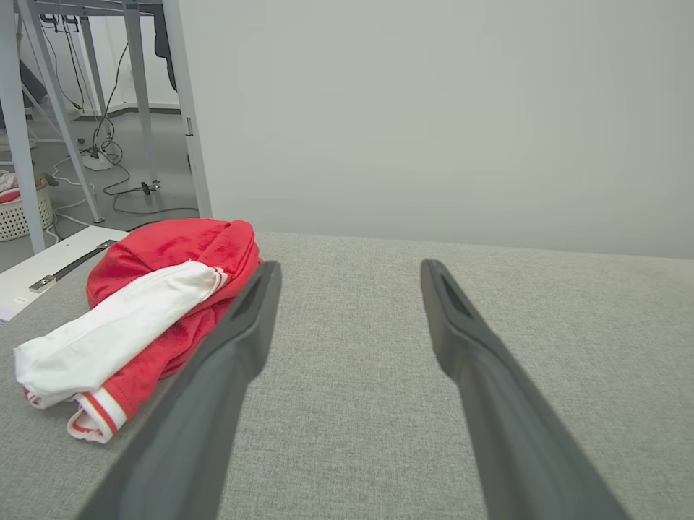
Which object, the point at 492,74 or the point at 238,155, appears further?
the point at 238,155

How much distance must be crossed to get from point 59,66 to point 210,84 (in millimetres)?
2128

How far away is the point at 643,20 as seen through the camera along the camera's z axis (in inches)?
18.79

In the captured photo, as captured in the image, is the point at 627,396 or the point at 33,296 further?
the point at 33,296

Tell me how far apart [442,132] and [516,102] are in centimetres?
12.0

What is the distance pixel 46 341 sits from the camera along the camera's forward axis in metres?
0.226

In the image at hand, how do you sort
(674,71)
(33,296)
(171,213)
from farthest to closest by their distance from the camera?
(171,213), (33,296), (674,71)

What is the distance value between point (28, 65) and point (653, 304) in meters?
2.734

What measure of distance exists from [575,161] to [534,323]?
1.350 feet

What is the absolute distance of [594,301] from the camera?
0.362 metres

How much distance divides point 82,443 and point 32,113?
2559 millimetres

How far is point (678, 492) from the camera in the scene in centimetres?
21.0

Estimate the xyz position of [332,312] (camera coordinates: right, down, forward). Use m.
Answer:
(-0.013, 0.048, 0.330)

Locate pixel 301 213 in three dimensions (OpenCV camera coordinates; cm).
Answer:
(-9.1, -9.6, 71.0)

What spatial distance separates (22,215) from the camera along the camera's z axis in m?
1.067

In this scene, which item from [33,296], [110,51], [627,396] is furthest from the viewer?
[110,51]

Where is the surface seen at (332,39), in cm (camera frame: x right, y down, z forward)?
(-2.2, -34.6, 53.5)

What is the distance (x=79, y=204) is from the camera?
51.63 inches

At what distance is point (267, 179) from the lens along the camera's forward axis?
0.679m

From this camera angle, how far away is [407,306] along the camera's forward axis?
0.341 metres

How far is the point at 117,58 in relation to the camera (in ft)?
7.738

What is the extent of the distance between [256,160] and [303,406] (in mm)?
525
